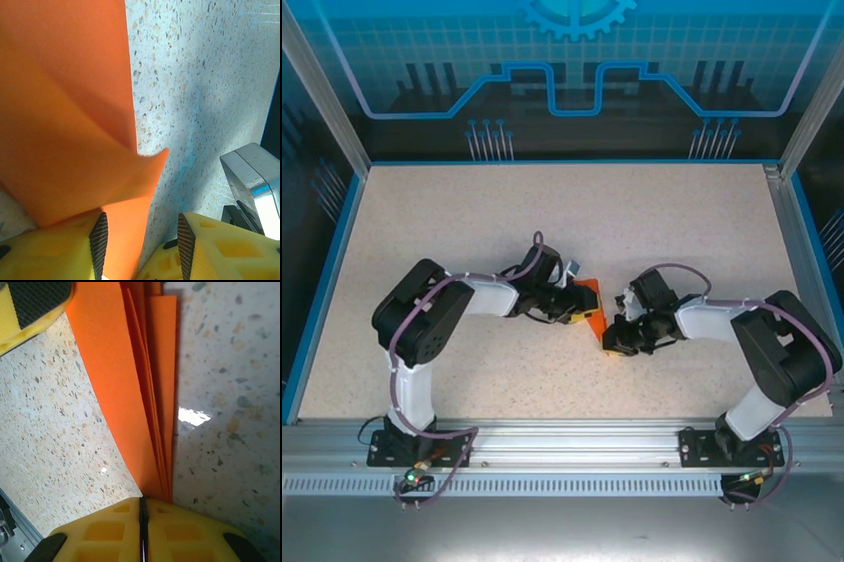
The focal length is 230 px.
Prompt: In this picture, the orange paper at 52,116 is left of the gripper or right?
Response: Confirmed: left.

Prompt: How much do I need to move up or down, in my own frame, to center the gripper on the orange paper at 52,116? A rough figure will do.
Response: Move 5 centimetres up.

